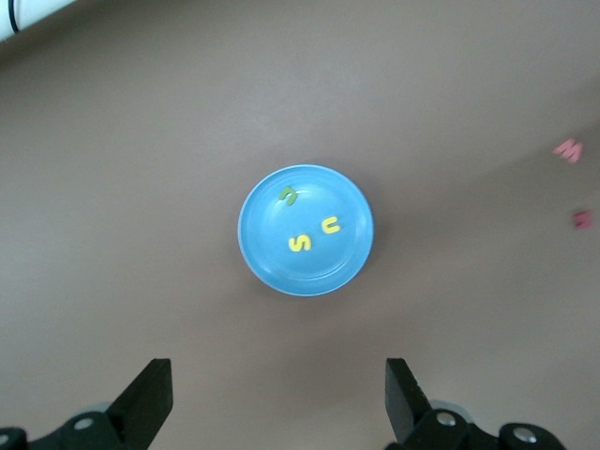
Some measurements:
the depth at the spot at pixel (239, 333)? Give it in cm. Roughly 59.1 cm from the viewpoint.
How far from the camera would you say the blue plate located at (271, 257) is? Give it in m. The camera is 0.558 m from the blue plate located at (271, 257).
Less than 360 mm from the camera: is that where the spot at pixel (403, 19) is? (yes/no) No.
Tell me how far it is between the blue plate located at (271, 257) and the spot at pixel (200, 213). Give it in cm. The distance is about 12.8 cm.
